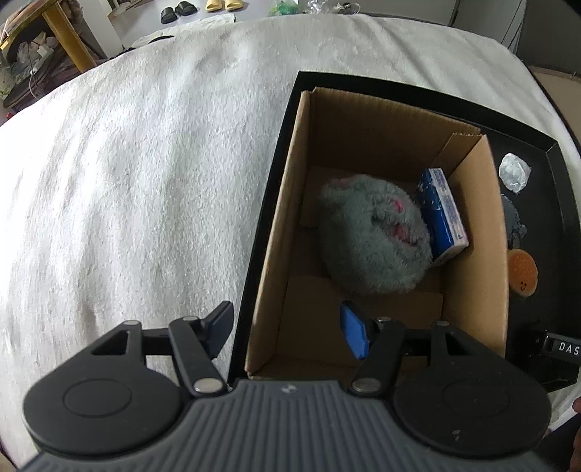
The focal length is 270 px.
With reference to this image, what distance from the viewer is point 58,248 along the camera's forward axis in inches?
10.10

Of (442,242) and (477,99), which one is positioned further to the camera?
(477,99)

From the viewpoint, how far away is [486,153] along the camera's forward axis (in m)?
0.149

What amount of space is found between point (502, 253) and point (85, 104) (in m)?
0.618

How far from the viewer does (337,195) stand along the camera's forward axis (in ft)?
0.573

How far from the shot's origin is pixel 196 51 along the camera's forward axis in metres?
0.358

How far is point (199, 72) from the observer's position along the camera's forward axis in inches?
13.17

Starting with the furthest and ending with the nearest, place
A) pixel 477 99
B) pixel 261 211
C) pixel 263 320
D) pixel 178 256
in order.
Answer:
1. pixel 477 99
2. pixel 178 256
3. pixel 261 211
4. pixel 263 320

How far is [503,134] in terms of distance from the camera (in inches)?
10.01

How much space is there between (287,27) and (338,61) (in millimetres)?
138

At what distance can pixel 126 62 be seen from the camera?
1.221 ft

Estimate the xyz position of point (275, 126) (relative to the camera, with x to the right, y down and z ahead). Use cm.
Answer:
(-1.4, -12.8, 27.9)

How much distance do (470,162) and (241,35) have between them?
41.3 centimetres

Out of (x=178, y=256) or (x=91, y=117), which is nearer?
(x=178, y=256)

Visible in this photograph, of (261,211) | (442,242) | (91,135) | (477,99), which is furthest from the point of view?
(91,135)

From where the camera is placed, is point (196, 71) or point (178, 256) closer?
point (178, 256)

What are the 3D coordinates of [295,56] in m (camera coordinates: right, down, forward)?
(0.011, -0.274, 0.331)

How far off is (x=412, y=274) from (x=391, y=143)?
10.4 cm

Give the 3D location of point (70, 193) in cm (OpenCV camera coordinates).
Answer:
(-30.6, -6.8, 28.5)

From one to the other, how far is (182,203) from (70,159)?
0.259 metres

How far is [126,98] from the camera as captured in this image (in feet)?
1.106

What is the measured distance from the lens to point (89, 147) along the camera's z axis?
1.009 feet

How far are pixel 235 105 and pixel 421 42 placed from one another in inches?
13.78
